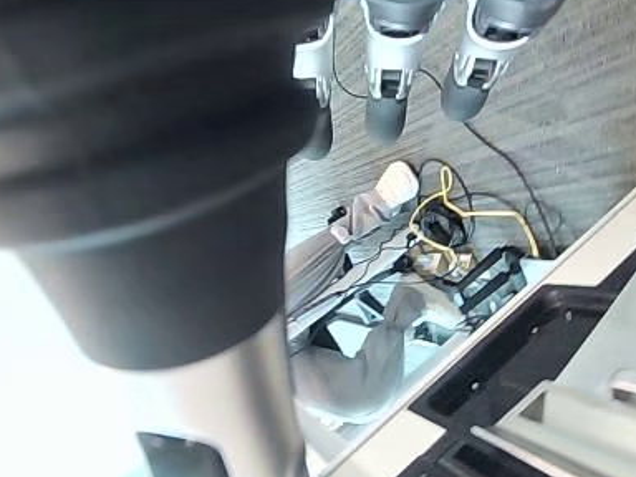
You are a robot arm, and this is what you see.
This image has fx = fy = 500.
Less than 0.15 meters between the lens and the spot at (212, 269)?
yes
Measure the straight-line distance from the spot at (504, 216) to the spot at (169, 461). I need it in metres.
1.246 meters
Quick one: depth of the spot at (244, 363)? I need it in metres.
0.069 meters
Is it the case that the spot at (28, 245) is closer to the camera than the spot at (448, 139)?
yes
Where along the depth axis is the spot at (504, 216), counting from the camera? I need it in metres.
1.226 meters
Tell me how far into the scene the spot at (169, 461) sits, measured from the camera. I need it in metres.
0.078 meters
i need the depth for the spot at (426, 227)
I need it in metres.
1.430 meters
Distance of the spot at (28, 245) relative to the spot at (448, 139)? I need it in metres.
1.282 meters
